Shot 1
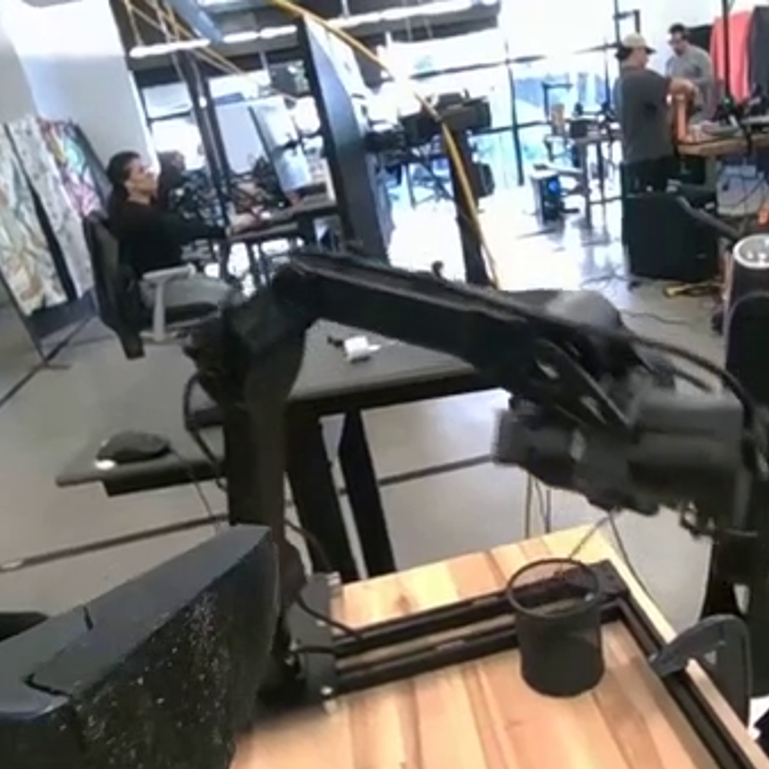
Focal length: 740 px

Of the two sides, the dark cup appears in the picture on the right.
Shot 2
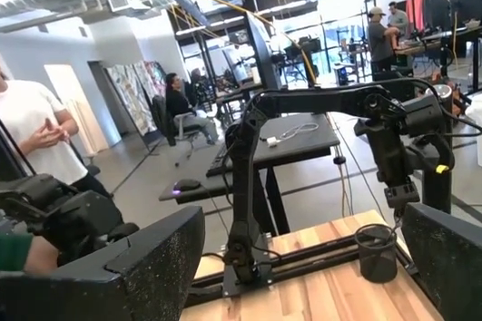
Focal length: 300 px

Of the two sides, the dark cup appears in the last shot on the right.
